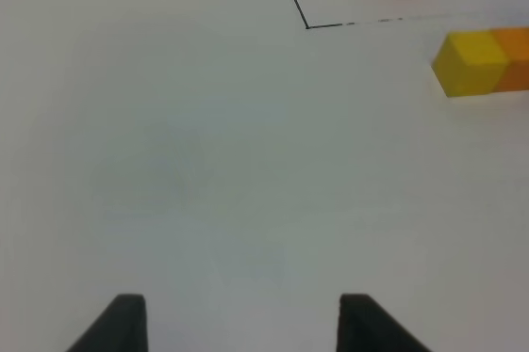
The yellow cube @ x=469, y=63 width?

6.3 cm.

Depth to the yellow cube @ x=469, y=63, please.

47.6 cm.

